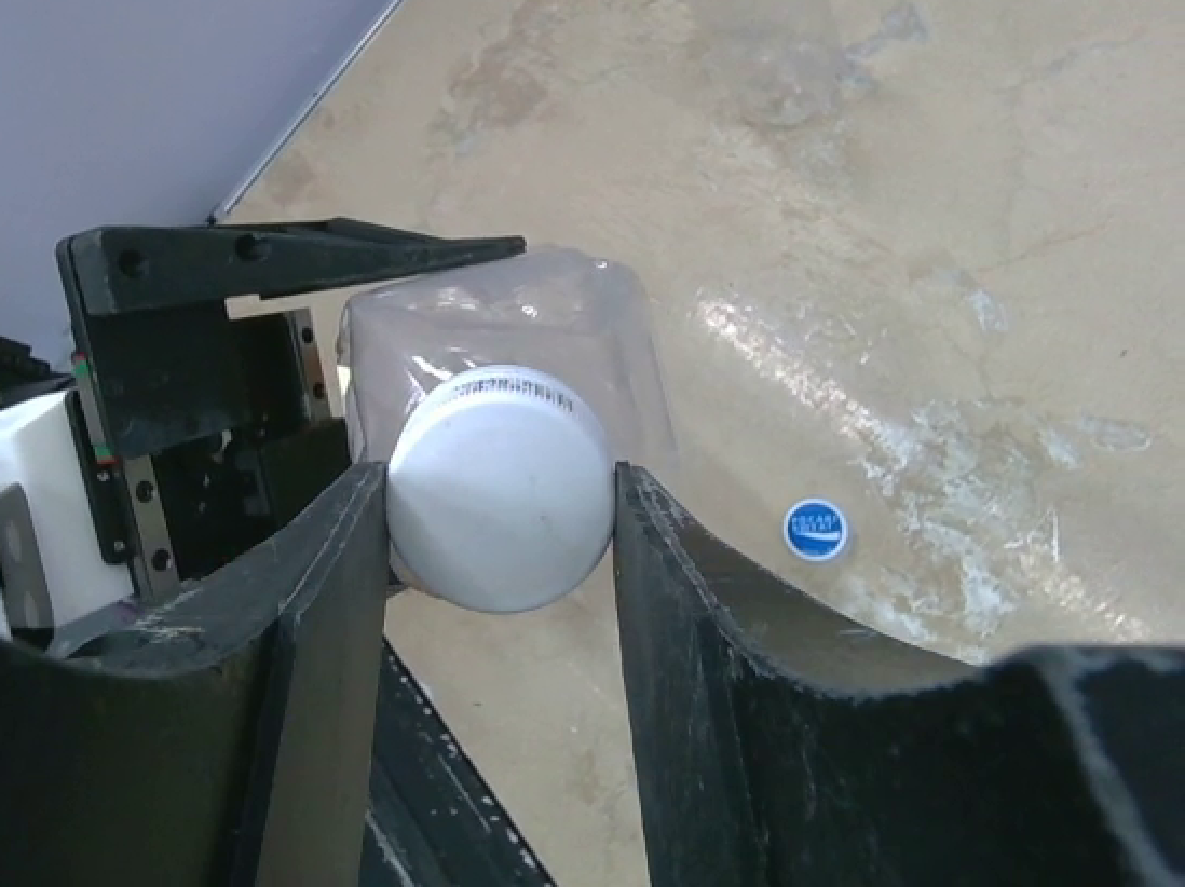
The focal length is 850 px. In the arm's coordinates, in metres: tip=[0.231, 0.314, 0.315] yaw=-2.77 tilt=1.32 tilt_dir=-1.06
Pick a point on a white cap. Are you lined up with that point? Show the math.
White cap: pixel (501, 467)
Spot straight below the gripper: (503, 484)
Gap right in the image: about 0.005 m
Gap up in the image: about 0.000 m
Image right, in the arm's axes = (cos(yaw), sin(yaw)) = (cos(-2.77), sin(-2.77)) = (-0.932, -0.363)
Image up, in the arm's axes = (-sin(yaw), cos(yaw)) = (0.363, -0.932)
Move = gap right * image right + gap up * image up = 0.005 * (-0.932, -0.363) + 0.000 * (0.363, -0.932) = (-0.005, -0.002) m
Target = tip + move = (0.231, 0.314) + (-0.005, -0.002) = (0.226, 0.312) m
Distance to move = sqrt((-0.005)^2 + (-0.002)^2) = 0.005 m
Lined up (within 0.02 m)? 0.005 < 0.02, so yes
